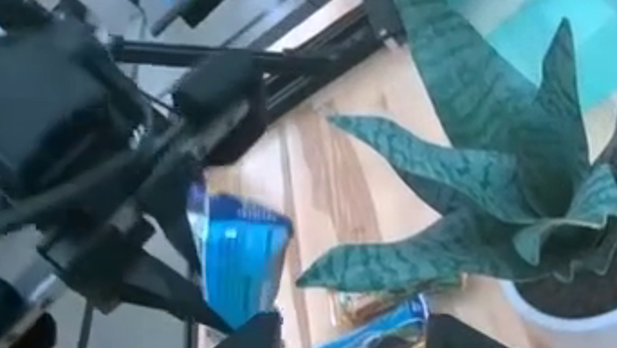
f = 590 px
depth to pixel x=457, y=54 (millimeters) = 304
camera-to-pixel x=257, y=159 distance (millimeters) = 755
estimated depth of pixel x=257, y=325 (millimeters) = 98
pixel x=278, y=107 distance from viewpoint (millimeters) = 773
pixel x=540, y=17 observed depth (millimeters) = 586
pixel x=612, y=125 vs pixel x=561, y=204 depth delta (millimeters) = 178
